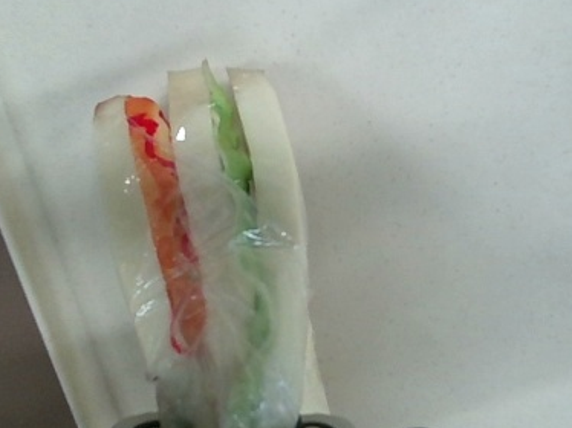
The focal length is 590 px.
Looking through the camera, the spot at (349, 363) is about 21.6 centimetres away.
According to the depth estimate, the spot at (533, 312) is 20.6 centimetres from the camera.
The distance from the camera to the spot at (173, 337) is 13.5 centimetres.
